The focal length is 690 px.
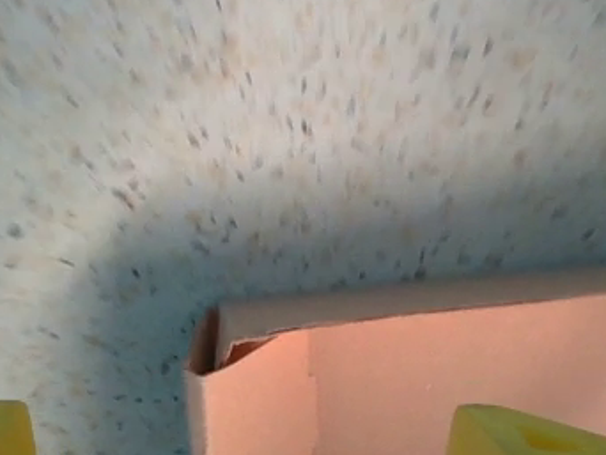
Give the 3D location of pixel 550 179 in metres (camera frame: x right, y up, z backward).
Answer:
(0.066, 0.013, -0.193)

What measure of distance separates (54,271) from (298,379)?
6.7 cm

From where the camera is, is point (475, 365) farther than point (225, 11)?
Yes

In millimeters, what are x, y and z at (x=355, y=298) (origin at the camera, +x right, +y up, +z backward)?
(13, -18, -178)

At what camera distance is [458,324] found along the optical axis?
19.3 centimetres

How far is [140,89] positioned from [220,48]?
2.2cm

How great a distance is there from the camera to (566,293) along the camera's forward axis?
7.16 inches

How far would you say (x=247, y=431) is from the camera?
14.9 cm

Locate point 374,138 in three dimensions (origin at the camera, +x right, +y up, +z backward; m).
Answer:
(0.018, 0.023, -0.181)

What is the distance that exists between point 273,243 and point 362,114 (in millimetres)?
40

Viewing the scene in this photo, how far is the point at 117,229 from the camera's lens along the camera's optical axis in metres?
0.171

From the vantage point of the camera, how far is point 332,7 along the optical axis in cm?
17.2

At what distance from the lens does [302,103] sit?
0.175 meters

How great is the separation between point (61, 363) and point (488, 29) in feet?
0.460

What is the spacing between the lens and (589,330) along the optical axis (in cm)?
20.1

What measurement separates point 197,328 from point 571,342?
10.4 cm

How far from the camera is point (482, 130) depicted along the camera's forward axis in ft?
0.612

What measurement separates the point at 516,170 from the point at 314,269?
0.060 m

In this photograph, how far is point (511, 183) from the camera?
0.191m

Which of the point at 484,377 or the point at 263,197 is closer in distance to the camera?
the point at 263,197
